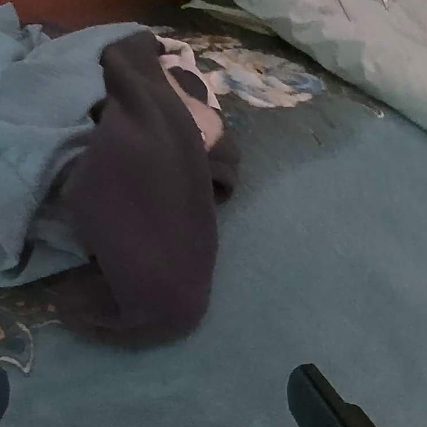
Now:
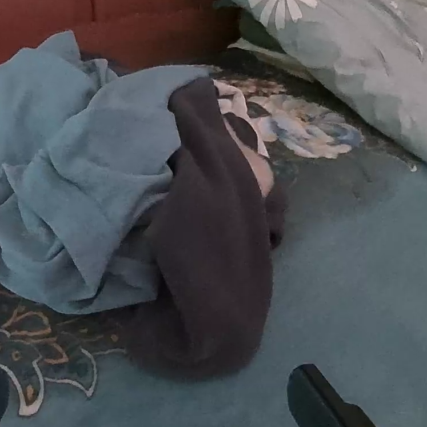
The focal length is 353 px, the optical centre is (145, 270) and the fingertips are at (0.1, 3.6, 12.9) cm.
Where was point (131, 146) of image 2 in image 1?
[45, 100]
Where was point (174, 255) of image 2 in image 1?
[94, 211]
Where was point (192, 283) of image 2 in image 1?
[118, 241]
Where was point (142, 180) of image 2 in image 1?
[57, 133]
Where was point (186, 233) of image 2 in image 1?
[107, 187]
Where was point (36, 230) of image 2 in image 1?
out of view
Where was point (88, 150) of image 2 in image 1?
[0, 109]
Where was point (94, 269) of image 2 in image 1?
[12, 235]
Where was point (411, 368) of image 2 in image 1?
[386, 325]
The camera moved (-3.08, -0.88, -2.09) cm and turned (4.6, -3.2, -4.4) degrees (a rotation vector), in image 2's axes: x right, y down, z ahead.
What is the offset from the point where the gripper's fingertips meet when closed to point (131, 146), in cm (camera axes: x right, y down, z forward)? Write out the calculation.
Same point in image 1: (45, 100)
Lens distortion: too large to triangulate
Depth ≈ 21.0 cm
Right of the camera ≈ -0.9 cm
Down from the camera ≈ -7.7 cm
Offset = (right, down, depth) − fingertips = (-0.9, -7.7, 21.0) − (0.1, 3.6, 12.9) = (-1.0, -11.3, 8.1) cm
Would closing now pinch that exact spot? no
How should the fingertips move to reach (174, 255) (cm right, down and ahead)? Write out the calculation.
Same point in image 1: (94, 211)
Lens distortion: small
Corrected for the turn = (94, 211) rotated by (-4.6, 3.2, 4.4) degrees = (118, 237)
Disparity in x = 118 − 174 = -56 px
Pixels from centre = 118 − 145 = -27 px
Depth = (focal length × move right − pixels from centre × move ahead) ÷ disparity = (353 × (-3.08) − (-27) × (-2.09)) ÷ (-56) = (-1087.24 − 56.43) ÷ (-56) = -1143.67 ÷ (-56) = 20.4 cm
Right of the camera = (x − centre x) × depth ÷ focal length = (174 − 145) × 20.4 ÷ 353 = 1.7 cm
Down from the camera = (y − centre y) × depth ÷ focal length = (255 − 270) × 20.4 ÷ 353 = -0.9 cm
Offset = (right, down, depth) − fingertips = (1.7, -0.9, 20.4) − (0.1, 3.6, 12.9) = (1.6, -4.5, 7.5) cm
Would closing now pinch that exact spot? no
